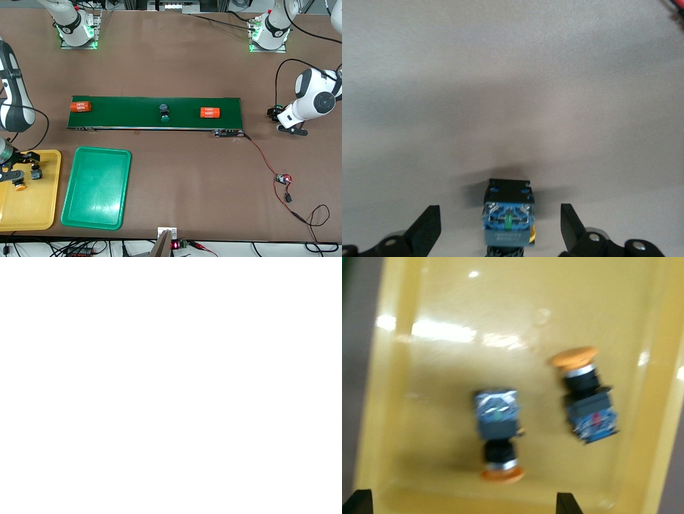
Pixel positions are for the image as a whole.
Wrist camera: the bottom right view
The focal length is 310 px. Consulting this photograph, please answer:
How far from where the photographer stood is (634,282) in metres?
0.296

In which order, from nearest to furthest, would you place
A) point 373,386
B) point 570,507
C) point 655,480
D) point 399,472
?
point 570,507, point 373,386, point 399,472, point 655,480

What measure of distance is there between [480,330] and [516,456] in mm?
114

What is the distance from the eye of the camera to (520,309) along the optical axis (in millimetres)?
279

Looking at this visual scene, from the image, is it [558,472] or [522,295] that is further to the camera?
[558,472]

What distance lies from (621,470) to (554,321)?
0.159 m

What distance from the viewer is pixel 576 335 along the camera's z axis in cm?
29.1

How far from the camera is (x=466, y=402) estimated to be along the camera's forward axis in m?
0.278

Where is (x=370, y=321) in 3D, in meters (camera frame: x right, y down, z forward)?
(-0.120, -0.054, 0.255)

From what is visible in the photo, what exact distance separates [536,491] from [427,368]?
0.154 m

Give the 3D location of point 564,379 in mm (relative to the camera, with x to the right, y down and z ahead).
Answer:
(44, -5, 280)

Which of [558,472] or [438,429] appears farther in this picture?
[558,472]

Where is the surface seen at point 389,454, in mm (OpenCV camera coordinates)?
(-106, 60, 262)

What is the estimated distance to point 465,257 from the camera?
0.265 m

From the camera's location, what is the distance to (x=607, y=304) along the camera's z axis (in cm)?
29.3

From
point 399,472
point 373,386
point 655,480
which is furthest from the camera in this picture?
point 655,480

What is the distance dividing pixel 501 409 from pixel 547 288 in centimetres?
11.6

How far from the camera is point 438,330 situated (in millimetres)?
267

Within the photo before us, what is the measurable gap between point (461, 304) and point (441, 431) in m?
0.114

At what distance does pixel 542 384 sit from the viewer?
0.290 metres

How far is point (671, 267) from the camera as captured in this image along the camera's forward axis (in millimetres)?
295

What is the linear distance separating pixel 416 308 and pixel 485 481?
0.548ft

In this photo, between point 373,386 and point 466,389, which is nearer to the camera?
point 373,386
